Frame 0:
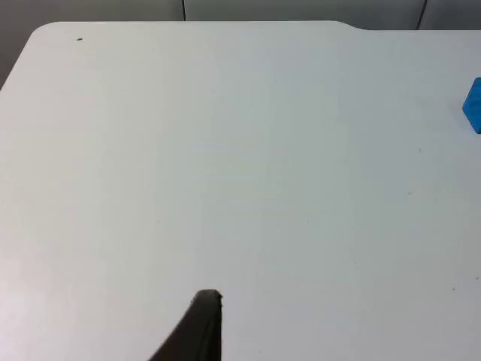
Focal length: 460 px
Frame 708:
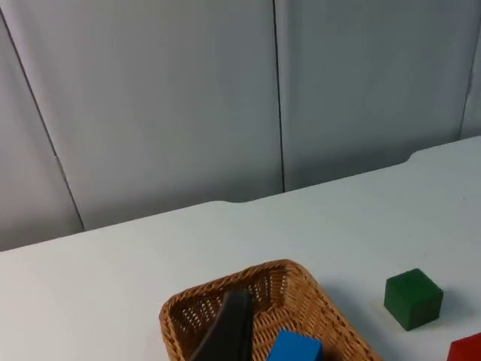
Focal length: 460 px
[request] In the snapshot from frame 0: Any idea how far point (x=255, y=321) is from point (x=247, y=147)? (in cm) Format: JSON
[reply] {"value_cm": 22.5}
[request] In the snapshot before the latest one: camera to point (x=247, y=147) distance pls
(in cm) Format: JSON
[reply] {"value_cm": 56.4}
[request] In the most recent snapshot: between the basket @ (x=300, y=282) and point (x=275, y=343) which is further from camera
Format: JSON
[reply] {"value": "basket @ (x=300, y=282)"}
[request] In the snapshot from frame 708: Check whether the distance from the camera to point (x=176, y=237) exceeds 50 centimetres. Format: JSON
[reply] {"value": true}
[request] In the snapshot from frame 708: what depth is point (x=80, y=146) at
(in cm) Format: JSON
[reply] {"value_cm": 78.6}
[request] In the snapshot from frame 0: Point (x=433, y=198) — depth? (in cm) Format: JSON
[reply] {"value_cm": 51.3}
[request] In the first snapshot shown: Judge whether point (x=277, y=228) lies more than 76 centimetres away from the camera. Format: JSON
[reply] {"value": false}
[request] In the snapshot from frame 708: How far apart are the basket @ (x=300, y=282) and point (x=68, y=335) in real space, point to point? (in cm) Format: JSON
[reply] {"value_cm": 32.2}
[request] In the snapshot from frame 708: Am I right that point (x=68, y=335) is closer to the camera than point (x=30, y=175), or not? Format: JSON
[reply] {"value": true}
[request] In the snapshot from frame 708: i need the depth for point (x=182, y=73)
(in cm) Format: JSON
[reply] {"value_cm": 77.1}
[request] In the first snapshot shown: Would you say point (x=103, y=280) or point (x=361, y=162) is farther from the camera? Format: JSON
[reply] {"value": "point (x=361, y=162)"}
